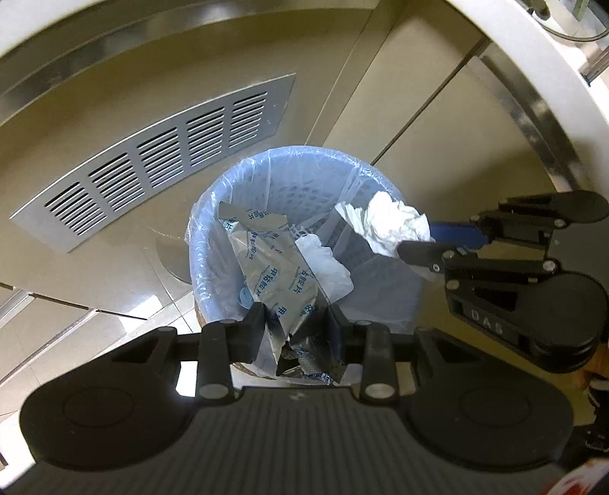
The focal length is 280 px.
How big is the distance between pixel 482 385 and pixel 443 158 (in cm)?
24.4

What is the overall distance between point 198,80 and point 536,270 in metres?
0.209

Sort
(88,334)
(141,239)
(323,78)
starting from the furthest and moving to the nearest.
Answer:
(88,334) > (141,239) > (323,78)

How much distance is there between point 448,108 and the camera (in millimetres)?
207

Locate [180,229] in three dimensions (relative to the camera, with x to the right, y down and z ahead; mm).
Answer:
(-136, -15, 311)

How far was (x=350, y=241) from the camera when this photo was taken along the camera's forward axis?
15.29 inches

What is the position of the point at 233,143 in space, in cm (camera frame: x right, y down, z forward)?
(-5.6, -8.5, 23.2)

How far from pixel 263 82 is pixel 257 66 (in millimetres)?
19

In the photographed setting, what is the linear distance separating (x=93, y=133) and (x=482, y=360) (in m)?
0.198

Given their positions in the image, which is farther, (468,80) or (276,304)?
(468,80)

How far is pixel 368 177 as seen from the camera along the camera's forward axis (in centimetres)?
31.4

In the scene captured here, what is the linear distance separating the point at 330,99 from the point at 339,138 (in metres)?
0.084

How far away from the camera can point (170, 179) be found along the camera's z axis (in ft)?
0.702

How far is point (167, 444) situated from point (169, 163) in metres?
0.196

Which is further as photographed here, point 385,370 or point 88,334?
point 88,334

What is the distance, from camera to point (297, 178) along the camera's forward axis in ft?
1.072

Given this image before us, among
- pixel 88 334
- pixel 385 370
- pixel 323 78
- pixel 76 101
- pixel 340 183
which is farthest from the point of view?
pixel 88 334

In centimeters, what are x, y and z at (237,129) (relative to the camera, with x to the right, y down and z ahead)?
(-4.9, -9.2, 21.5)

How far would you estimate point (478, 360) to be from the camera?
0.213ft

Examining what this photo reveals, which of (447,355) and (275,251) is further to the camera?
(275,251)

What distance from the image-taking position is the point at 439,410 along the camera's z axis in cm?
4.9

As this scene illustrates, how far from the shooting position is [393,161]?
30.0cm

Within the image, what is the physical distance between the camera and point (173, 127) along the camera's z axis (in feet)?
0.539
